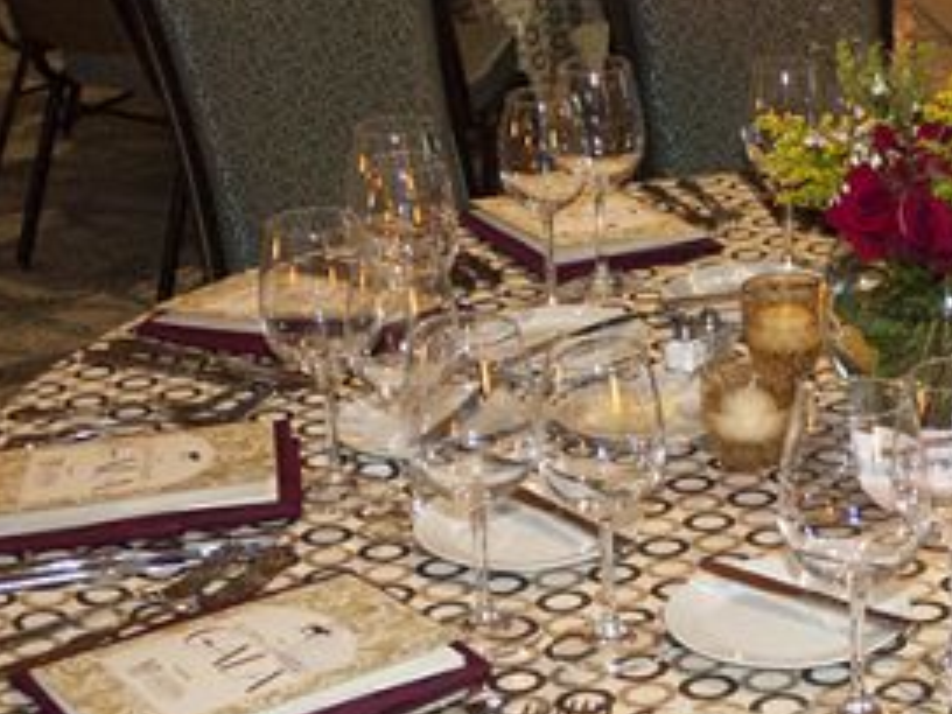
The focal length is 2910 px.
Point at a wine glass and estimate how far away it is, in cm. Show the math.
Position in the image: (603, 449)
Edge pixels: (600, 330), (614, 666)
Size in pixels = sqrt((614 - 600)**2 + (666 - 330)**2) = 336 px
Physical size ~ 17.9 cm
Distance from the camera = focal length * physical size / size in pixels = 2910 * 17.9 / 336 = 155.0 cm
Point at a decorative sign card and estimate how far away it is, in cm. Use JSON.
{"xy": [246, 680], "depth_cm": 151.7}
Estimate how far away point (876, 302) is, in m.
1.718
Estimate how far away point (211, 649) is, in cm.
154.7
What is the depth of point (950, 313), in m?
1.700
